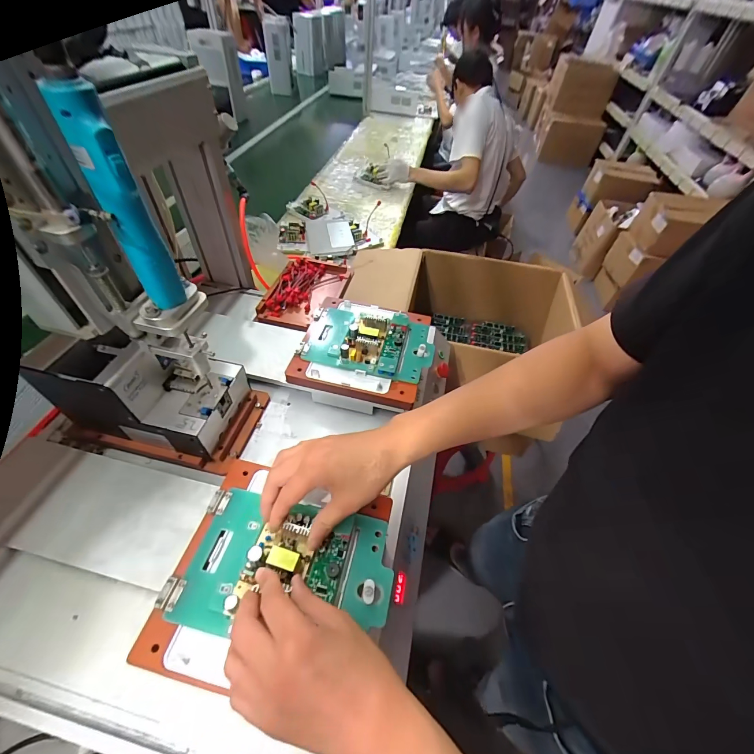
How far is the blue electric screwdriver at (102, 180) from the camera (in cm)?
26.9
